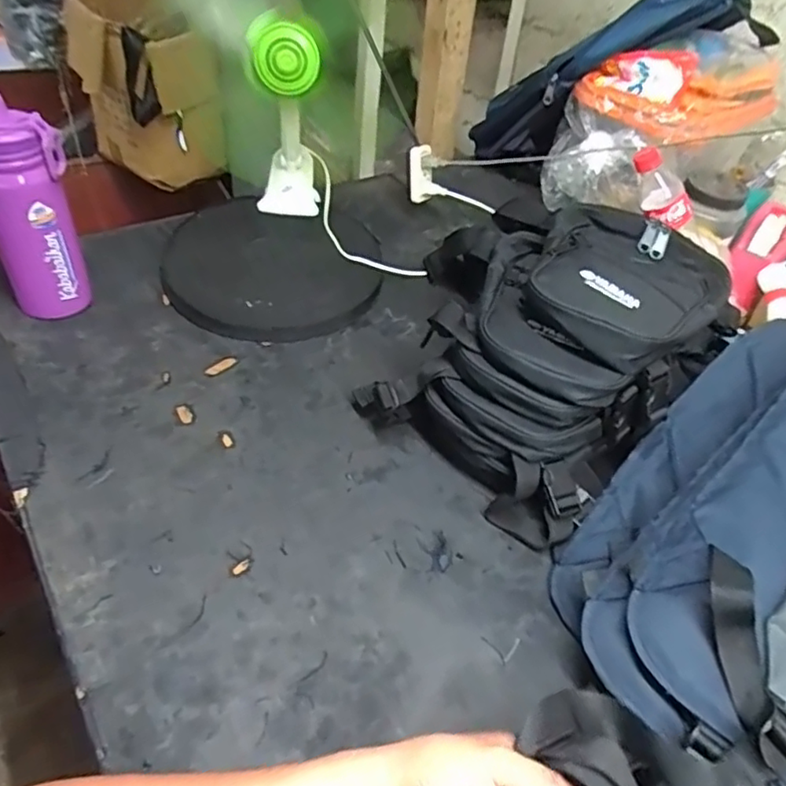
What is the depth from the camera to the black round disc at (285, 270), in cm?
81.0
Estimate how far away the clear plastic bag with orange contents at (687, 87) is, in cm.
90.1
